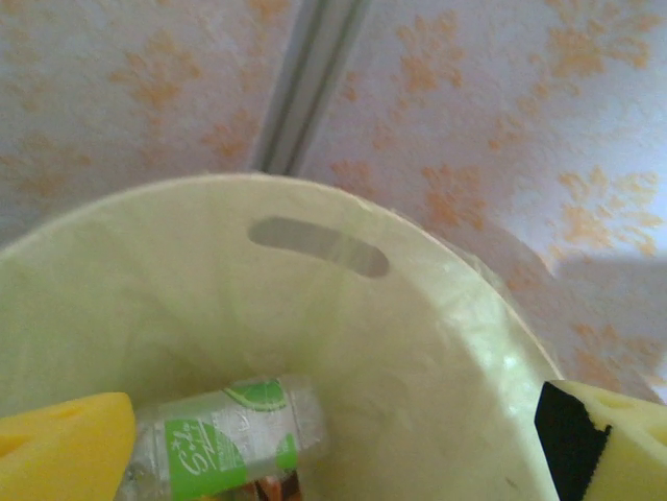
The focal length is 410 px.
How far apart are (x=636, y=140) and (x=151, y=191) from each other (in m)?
0.234

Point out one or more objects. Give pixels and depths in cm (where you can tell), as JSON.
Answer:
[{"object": "green-labelled bottle", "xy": [224, 439]}, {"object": "bin", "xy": [438, 346], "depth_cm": 23.7}]

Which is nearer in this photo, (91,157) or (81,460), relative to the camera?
(81,460)

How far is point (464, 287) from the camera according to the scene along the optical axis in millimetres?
224

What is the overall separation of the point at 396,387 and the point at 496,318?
90 millimetres

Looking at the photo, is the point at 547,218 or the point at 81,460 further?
the point at 547,218

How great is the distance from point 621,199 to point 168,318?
0.260 metres

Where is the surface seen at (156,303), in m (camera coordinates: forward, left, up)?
(0.223, 0.094, -0.028)

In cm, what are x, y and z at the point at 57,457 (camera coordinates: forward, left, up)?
(7.3, 4.8, -3.7)

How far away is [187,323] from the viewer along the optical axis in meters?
0.252

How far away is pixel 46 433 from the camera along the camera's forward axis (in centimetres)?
7.3

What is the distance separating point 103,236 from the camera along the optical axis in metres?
0.170

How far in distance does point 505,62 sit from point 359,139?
12.5 cm

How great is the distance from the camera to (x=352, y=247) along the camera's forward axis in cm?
24.5

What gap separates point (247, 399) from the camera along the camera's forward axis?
25.6 cm

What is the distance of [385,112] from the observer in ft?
0.997

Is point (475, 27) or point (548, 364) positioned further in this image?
point (475, 27)

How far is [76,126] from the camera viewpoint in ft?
0.813
